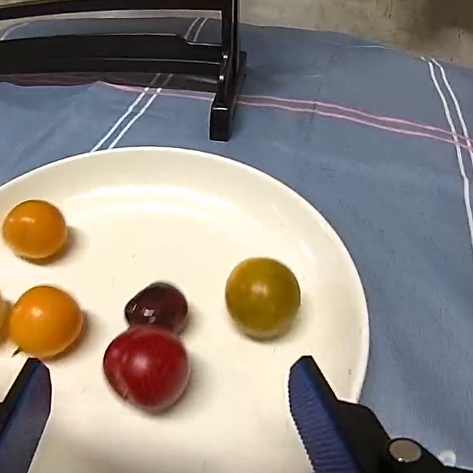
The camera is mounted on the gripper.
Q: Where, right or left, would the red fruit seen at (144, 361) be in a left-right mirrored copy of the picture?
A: Right
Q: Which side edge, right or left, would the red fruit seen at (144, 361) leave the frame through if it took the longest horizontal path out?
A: Right
